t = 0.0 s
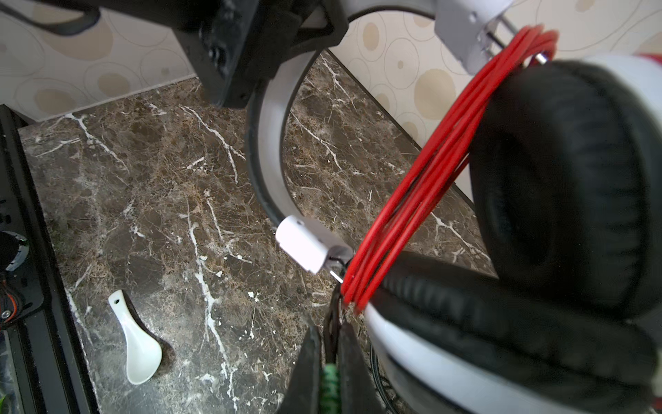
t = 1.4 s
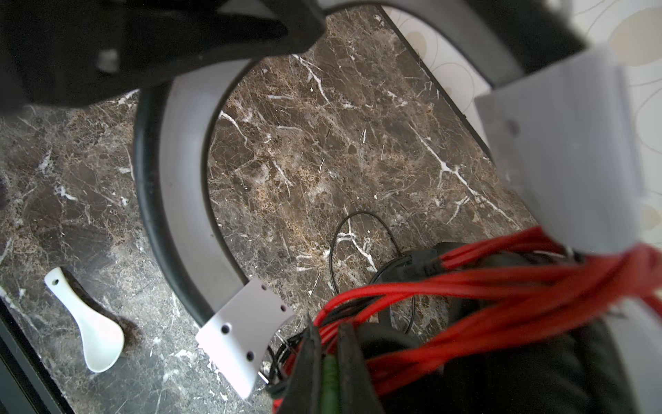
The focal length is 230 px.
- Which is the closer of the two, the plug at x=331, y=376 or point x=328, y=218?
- Pretty sure it's the plug at x=331, y=376.
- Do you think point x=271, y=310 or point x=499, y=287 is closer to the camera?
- Point x=499, y=287 is closer to the camera.
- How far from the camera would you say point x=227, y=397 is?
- Approximately 30.1 centimeters.
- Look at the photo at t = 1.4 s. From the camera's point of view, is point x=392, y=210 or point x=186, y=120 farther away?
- Point x=392, y=210 is the more distant one.
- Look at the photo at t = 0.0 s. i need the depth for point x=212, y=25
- Estimated at 9.1 centimeters.
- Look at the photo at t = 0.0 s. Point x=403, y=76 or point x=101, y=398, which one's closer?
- That would be point x=101, y=398.
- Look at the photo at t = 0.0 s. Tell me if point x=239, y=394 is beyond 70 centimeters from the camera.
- no
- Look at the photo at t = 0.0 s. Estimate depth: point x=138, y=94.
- 52.0 centimeters or so.
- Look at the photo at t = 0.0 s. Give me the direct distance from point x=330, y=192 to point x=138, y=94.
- It comes to 47.8 centimeters.
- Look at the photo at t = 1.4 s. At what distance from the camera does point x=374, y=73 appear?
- Looks like 43.7 centimeters.
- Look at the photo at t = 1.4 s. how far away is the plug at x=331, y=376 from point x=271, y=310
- About 6.5 centimeters apart.
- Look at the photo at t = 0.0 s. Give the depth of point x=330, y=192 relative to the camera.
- Its depth is about 49.2 centimeters.
